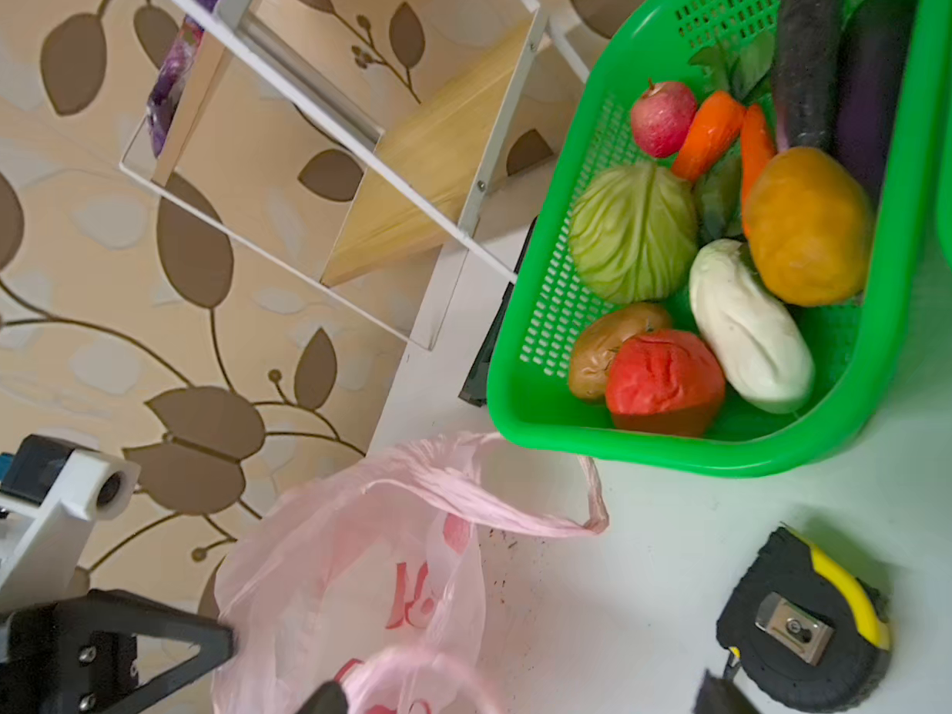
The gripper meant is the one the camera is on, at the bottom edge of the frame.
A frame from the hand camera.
[request] How far would my fingertips travel in a straight line to get to the tape measure at (801, 624), in cm?
[reply] 20.8 centimeters.
